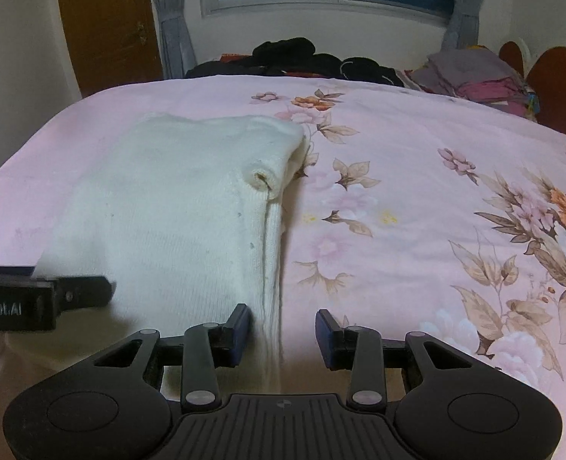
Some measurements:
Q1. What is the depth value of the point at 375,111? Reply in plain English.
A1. I'd estimate 0.343 m.

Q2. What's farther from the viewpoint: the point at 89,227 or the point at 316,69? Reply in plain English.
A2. The point at 316,69 is farther.

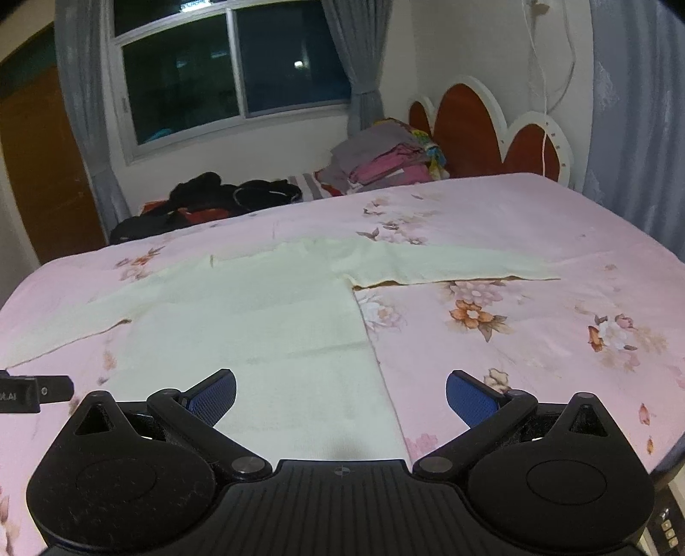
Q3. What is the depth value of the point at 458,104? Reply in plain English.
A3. I'd estimate 1.364 m.

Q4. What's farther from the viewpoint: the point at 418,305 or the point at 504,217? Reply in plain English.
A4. The point at 504,217 is farther.

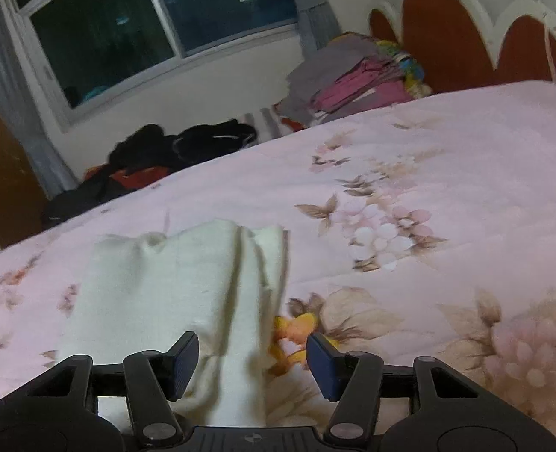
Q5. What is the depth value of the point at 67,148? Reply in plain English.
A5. I'd estimate 1.732 m.

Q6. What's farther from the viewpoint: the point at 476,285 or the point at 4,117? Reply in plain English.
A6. The point at 4,117 is farther.

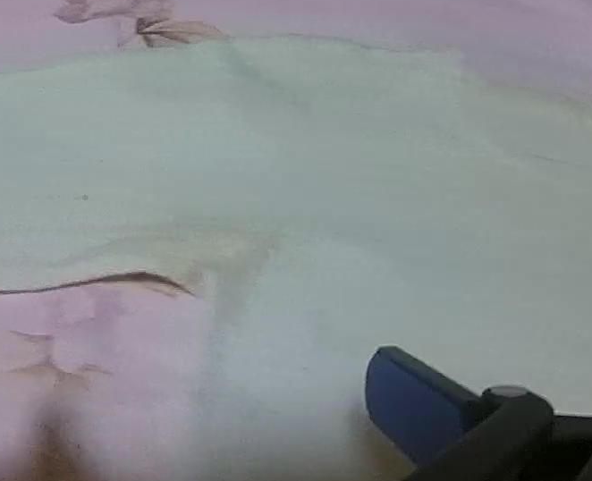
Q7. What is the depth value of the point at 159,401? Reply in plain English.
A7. I'd estimate 0.216 m.

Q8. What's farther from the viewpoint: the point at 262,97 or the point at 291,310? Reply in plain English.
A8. The point at 262,97 is farther.

